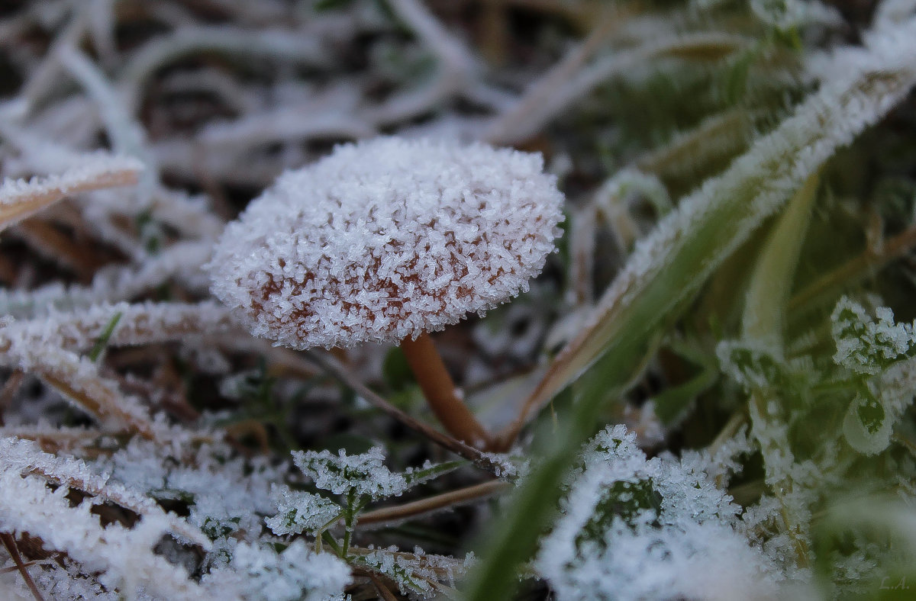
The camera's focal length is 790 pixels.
Input: From this vantage point, how far off is the brown stem at (403, 416) (inches)?
Output: 2.4 inches
Input: Camera distance of the brown mushroom cap at (388, 242) (inches)?
Output: 1.9 inches
Input: Could you estimate how far the mushroom stem at (443, 391) is from the camera (inches)?
Output: 2.3 inches
Input: Kindly provide the distance between the twig at (434, 502) and the brown stem at (403, 416). Use inches.
Output: 0.3 inches
Input: From where this photo was taken, how far away is pixel (778, 480) (inches)?
Output: 2.1 inches
